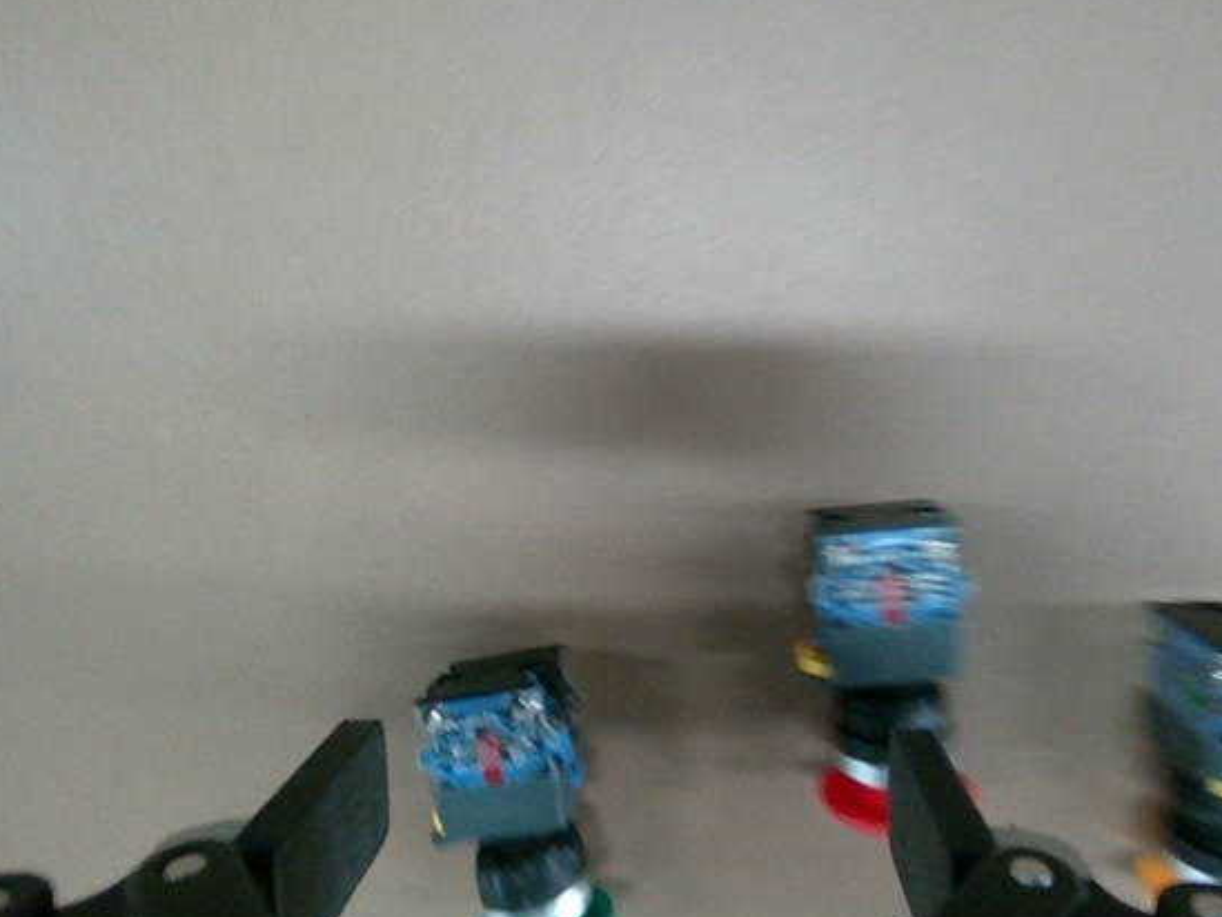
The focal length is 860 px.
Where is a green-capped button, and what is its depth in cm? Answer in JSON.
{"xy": [515, 811], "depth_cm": 21.4}
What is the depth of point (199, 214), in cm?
22.2
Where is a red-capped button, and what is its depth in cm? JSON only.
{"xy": [887, 657], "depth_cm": 20.4}
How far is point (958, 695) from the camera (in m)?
0.236
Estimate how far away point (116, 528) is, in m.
0.236
